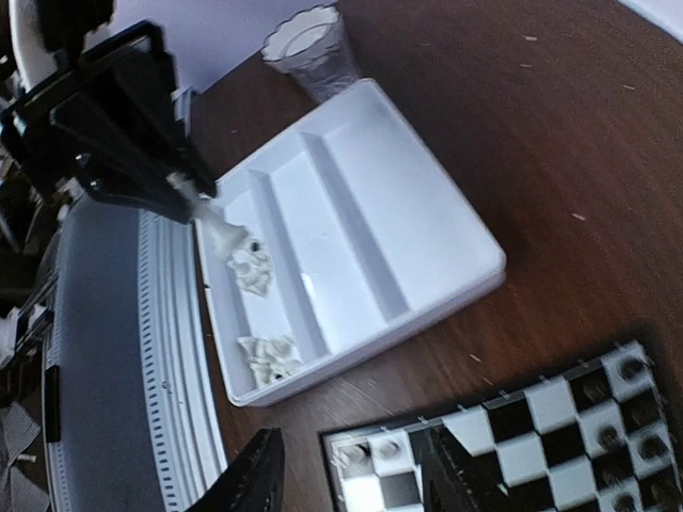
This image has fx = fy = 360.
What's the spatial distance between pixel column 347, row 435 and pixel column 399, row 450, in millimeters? Estimated: 47 millimeters.
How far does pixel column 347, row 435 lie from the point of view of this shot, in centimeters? Maybe 27.4 centimeters.
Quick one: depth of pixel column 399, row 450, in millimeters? Roughly 252 millimeters.
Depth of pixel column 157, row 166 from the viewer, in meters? The camera is 0.137 meters from pixel column 157, row 166.
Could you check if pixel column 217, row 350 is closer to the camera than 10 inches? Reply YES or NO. NO.
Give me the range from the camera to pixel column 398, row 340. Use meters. Pixel column 398, row 340 sits about 0.298 meters away.
